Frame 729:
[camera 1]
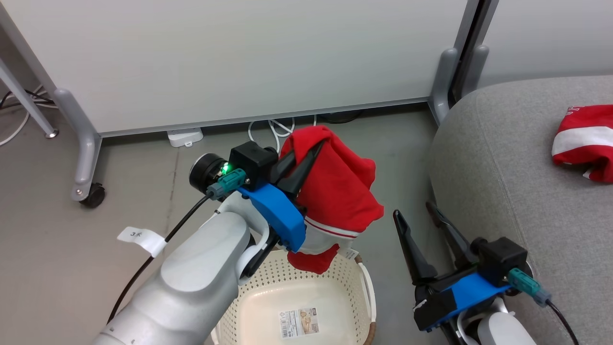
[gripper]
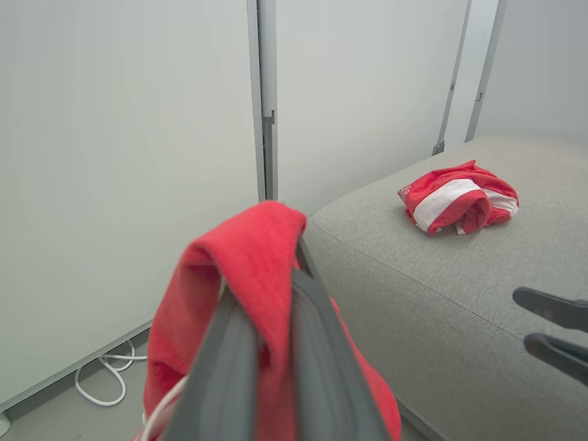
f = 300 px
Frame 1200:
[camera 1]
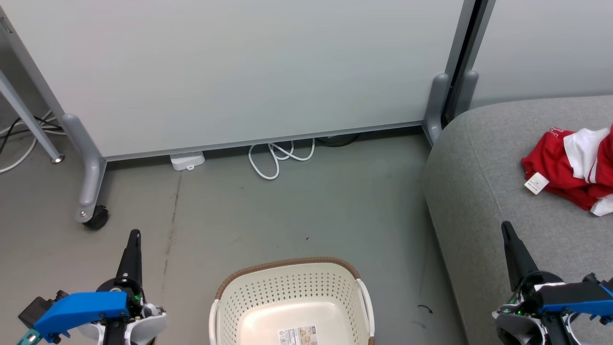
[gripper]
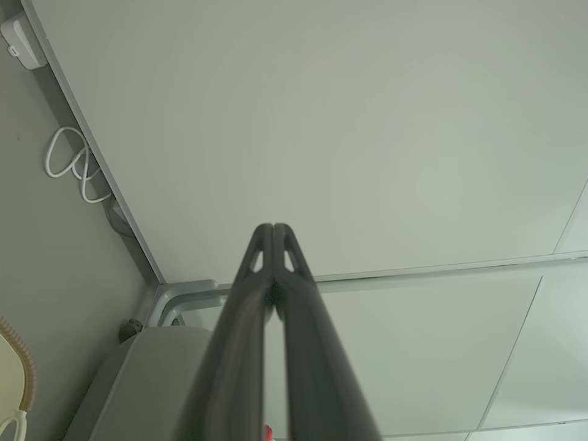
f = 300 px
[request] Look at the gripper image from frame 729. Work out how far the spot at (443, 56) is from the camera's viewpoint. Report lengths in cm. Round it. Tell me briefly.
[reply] I'd estimate 120 centimeters.
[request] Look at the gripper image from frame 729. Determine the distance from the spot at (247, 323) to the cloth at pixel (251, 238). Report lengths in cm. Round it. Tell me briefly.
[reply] Best guess: 2 centimeters.
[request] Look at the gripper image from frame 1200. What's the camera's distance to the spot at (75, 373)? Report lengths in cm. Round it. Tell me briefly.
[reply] Somewhere near 63 centimeters.
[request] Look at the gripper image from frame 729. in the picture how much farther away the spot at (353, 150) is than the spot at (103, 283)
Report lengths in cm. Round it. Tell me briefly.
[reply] The spot at (353, 150) is farther by 44 centimeters.
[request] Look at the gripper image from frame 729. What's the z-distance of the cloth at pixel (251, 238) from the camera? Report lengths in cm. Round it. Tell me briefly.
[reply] About 8 centimeters.
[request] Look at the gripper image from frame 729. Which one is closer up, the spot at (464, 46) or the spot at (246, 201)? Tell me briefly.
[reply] The spot at (246, 201).
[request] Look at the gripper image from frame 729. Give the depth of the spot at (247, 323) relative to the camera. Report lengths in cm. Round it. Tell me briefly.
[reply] Estimated at 7 centimeters.
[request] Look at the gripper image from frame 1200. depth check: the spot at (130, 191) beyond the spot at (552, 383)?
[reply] no
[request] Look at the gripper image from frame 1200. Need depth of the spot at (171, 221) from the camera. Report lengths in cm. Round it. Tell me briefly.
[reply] 79 centimeters from the camera.
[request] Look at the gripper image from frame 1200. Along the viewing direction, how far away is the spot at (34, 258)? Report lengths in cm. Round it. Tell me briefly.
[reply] About 56 centimeters.
